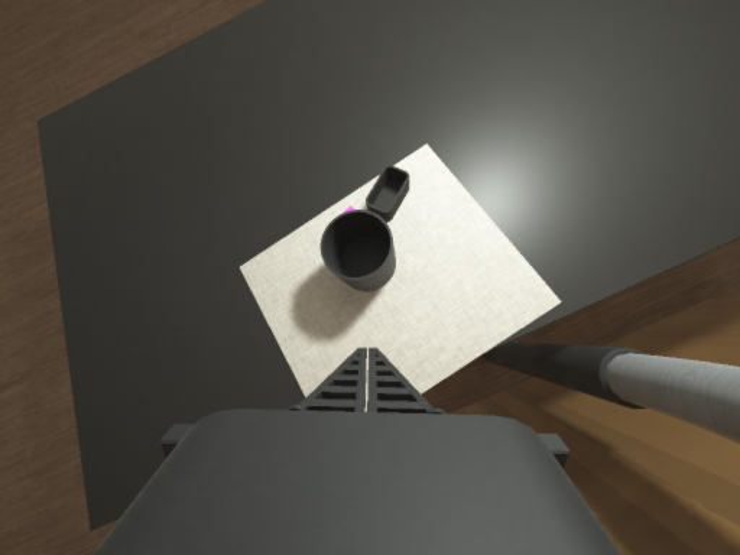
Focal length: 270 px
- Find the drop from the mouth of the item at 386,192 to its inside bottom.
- 4.0 cm.
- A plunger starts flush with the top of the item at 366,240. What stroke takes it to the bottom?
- 10.9 cm.
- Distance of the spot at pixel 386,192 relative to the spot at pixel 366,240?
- 11.0 cm.
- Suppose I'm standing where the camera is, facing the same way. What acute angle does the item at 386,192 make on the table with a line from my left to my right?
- 60 degrees.
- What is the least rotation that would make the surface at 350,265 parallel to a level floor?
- 0 degrees.
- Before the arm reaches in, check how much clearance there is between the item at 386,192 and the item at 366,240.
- 3.4 cm.
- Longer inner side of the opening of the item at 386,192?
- 8.6 cm.
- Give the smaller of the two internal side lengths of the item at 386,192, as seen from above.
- 4.6 cm.
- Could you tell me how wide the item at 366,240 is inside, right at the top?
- 10.8 cm.
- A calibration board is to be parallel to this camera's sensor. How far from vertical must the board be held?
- 75 degrees.
